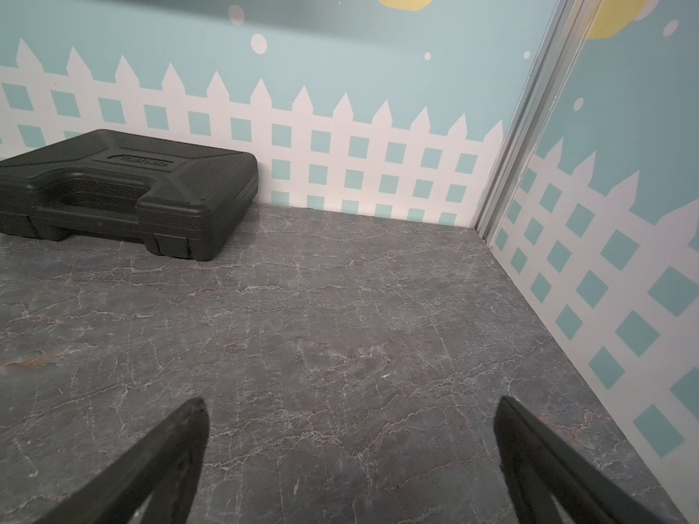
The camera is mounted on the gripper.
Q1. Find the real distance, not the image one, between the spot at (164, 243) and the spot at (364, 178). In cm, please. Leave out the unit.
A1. 29.8

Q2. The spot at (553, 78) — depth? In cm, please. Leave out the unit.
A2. 39.4

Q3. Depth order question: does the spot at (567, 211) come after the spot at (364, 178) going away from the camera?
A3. No

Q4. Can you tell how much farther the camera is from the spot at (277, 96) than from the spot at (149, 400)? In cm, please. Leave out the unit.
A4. 20.5

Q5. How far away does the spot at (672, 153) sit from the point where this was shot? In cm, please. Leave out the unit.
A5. 26.1

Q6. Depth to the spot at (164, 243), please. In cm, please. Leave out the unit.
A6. 31.0

